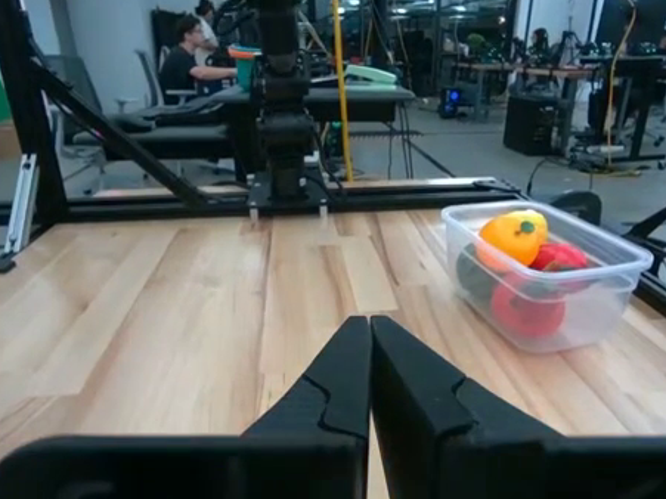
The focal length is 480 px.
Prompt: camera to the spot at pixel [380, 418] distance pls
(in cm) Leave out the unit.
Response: 9

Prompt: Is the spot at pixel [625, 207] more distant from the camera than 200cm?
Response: Yes

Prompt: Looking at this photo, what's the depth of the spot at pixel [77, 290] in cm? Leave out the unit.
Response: 53

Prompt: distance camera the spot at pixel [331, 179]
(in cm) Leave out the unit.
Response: 87

